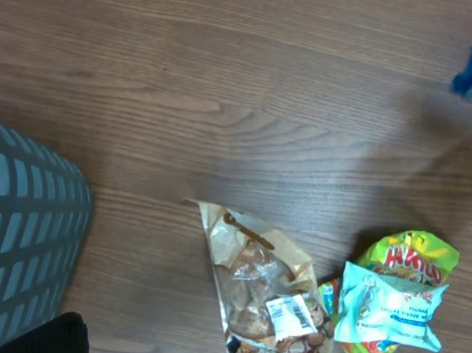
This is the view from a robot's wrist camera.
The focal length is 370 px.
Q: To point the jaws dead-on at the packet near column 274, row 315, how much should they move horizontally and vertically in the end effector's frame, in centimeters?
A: Left by 0.4 cm, down by 20.7 cm.
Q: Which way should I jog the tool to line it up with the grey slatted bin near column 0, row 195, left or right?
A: Left.
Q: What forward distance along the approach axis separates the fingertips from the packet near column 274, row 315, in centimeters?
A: 22.9 cm.
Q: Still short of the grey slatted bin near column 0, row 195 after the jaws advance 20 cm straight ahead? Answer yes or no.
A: No.
